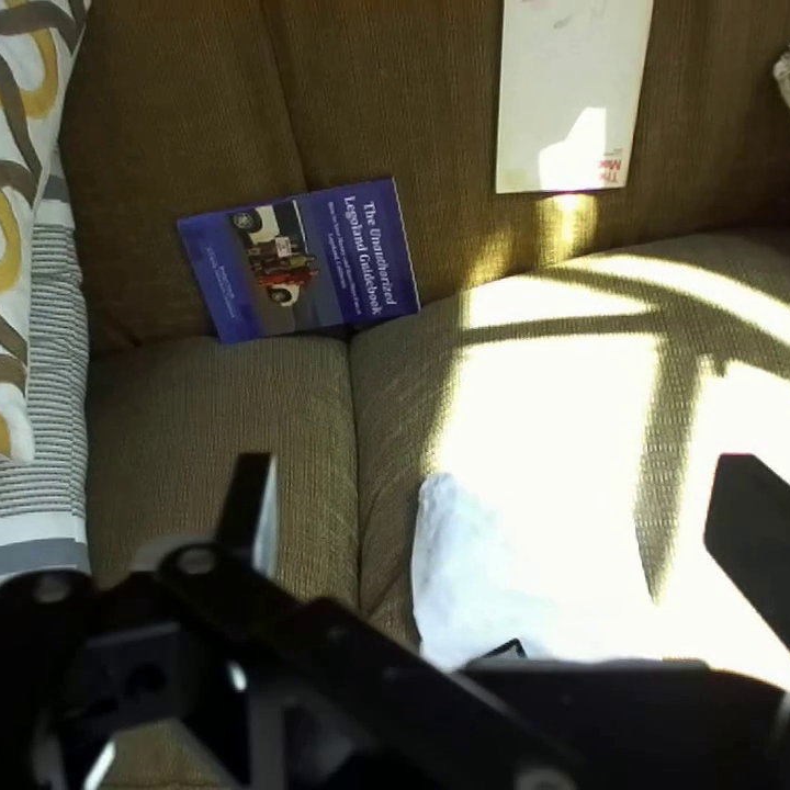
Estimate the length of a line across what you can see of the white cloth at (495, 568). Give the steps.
True span ≈ 17.9 cm
Opposite edges: (411, 573), (640, 560)
Apparent span = √((640 - 411)² + (573 - 560)²) = 229 px
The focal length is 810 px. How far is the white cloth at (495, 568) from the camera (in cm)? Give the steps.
Depth = focal length × true span / apparent span = 810 × 17.9 / 229 = 63.3 cm
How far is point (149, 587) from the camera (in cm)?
11.4
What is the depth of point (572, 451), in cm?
66.0
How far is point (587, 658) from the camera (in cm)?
60.8
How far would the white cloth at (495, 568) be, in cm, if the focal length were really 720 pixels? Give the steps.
Depth = focal length × true span / apparent span = 720 × 17.9 / 229 = 56.3 cm
